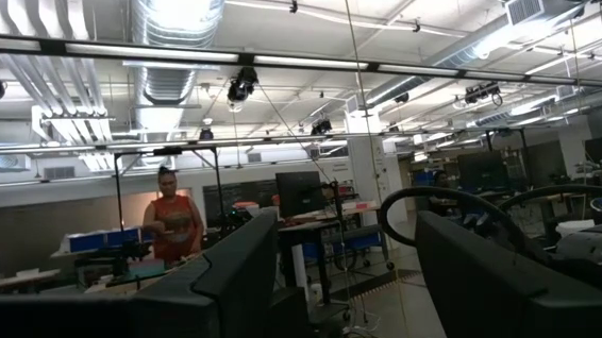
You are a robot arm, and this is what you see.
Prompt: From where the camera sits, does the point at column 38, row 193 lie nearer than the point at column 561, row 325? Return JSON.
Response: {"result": false}

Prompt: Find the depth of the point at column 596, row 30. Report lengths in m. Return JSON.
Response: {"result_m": 3.99}

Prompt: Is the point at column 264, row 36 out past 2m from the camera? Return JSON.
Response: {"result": true}

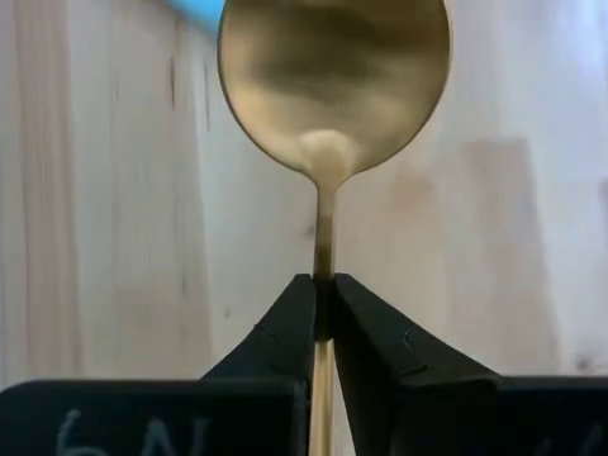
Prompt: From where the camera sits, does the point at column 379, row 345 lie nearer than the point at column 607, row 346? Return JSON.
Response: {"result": true}

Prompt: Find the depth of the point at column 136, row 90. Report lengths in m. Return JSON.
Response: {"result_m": 0.15}

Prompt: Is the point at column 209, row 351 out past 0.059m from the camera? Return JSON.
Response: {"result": true}

